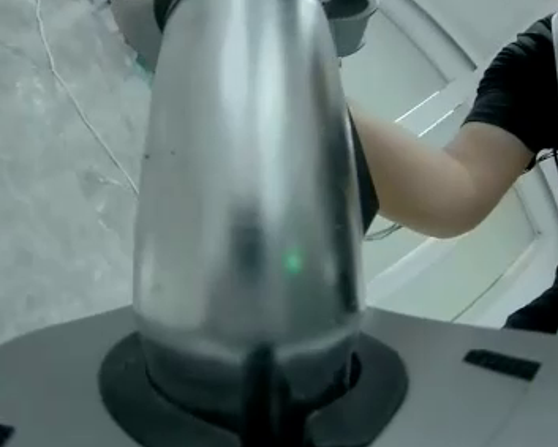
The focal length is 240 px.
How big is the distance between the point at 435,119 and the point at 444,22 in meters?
1.055

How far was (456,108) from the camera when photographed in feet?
6.456

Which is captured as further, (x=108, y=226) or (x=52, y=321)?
(x=108, y=226)

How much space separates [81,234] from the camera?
43.7 cm

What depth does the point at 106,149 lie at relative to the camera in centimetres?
66.0

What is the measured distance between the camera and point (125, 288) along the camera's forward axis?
50.7cm

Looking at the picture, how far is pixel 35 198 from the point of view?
33.7cm

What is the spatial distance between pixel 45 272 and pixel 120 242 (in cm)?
25.3

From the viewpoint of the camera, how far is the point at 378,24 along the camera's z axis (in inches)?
77.50

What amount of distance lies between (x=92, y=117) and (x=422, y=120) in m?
2.556

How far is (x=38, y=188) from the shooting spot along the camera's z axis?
0.350m

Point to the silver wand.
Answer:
(247, 163)

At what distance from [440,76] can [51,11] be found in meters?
3.205

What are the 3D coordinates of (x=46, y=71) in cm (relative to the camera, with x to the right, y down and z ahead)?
(-72.8, -44.0, 43.5)

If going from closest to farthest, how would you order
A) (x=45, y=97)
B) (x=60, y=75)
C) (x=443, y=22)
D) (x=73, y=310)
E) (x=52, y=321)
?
1. (x=52, y=321)
2. (x=73, y=310)
3. (x=45, y=97)
4. (x=60, y=75)
5. (x=443, y=22)

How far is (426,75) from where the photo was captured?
2.025 metres

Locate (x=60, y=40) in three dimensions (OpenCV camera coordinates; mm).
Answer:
(-875, -697, 530)

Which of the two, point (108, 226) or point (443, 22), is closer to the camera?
point (108, 226)
